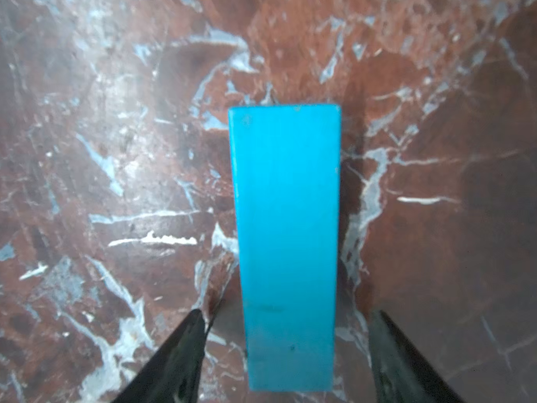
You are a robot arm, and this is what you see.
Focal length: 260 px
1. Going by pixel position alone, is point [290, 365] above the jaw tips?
No.
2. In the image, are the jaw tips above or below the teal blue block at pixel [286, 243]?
Below.
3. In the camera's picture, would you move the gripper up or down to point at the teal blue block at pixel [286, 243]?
Up.
